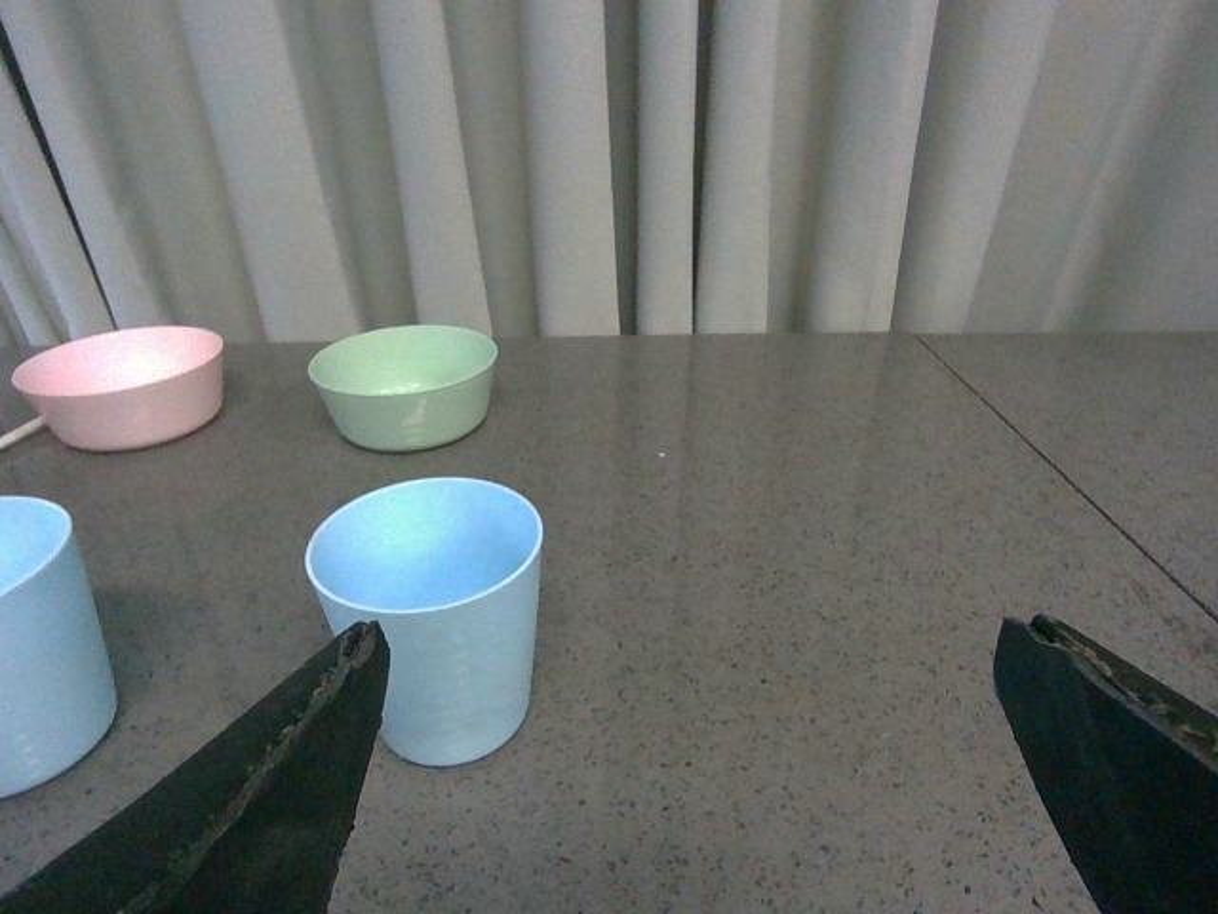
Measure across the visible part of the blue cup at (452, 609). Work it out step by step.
Physical span ≈ 10.0 cm
Edge pixels: (394, 485), (511, 733)
Span in pixels = √((511 - 394)² + (733 - 485)²) = 274 px
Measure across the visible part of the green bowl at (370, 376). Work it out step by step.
Physical span ≈ 10.2 cm
Edge pixels: (318, 388), (490, 388)
Span in pixels = 490 - 318 = 172 px
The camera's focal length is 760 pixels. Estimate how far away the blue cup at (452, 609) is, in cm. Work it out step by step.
Distance from the camera = focal length · physical span / span in pixels = 760 · 10.0 / 274 = 27.7 cm
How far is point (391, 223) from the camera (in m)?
0.63
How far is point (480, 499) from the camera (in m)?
0.28
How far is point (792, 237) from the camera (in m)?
0.64
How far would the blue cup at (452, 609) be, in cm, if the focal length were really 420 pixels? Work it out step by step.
Distance from the camera = focal length · physical span / span in pixels = 420 · 10.0 / 274 = 15.3 cm
